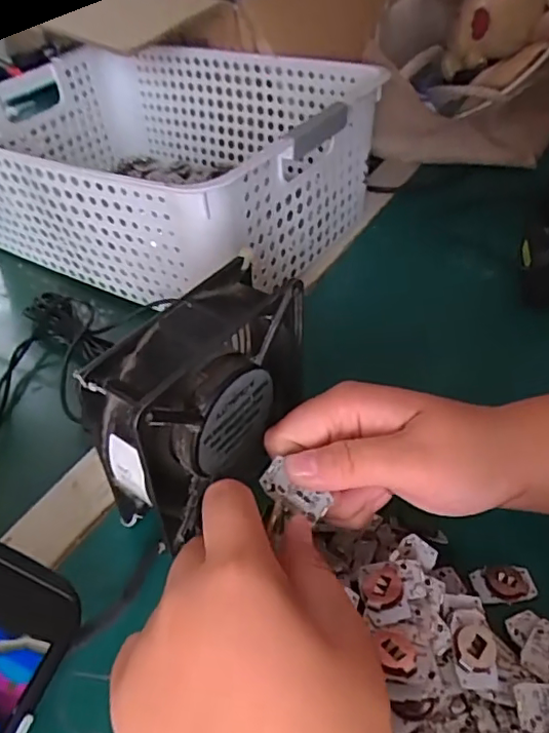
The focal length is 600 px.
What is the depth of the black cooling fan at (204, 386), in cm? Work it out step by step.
Edge pixels: (103, 468), (303, 291)
Physical span: about 14.4 cm
Span in the image = sqrt((303 - 103)^2 + (468 - 291)^2) = 267 px
Depth = focal length * physical span / span in the image = 600 * 14.4 / 267 = 32.4 cm
